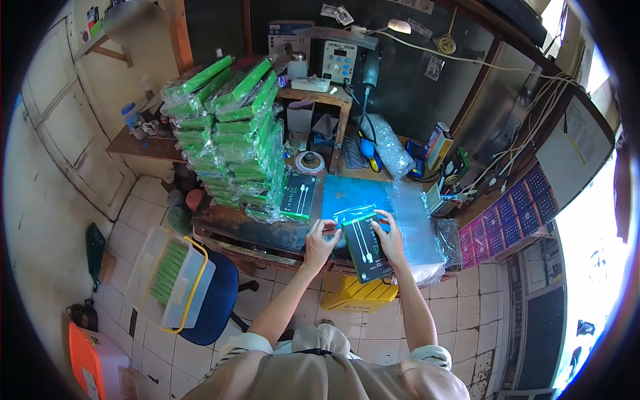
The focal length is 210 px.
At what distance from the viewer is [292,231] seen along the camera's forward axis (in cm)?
58.7

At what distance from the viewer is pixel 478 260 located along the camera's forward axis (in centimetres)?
45.2

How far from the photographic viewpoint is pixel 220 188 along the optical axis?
1.812 ft

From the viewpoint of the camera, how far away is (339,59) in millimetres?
440

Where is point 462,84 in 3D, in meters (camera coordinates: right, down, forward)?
(0.552, -0.410, 0.551)

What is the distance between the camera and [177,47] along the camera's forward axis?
11.74 inches

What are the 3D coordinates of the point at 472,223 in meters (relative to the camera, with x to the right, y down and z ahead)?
(0.510, 0.101, 0.525)

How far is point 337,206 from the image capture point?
639 mm

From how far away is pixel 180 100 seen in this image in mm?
308

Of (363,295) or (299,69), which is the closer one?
(299,69)

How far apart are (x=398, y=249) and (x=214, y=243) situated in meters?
0.52

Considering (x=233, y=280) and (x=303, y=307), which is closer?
(x=233, y=280)

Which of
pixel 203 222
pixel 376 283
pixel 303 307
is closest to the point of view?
pixel 203 222

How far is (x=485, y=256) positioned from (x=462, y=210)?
0.689 feet

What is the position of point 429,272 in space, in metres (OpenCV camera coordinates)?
(0.350, 0.250, 0.539)

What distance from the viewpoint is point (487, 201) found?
0.47 m

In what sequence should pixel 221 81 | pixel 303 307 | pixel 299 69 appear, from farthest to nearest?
pixel 303 307
pixel 299 69
pixel 221 81

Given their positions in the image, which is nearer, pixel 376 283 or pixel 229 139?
pixel 229 139

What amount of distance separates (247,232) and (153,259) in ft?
1.63

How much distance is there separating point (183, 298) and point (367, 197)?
738 mm

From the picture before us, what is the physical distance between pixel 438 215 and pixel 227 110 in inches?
28.30

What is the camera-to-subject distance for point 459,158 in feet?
2.03

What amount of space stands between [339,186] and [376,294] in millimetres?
532
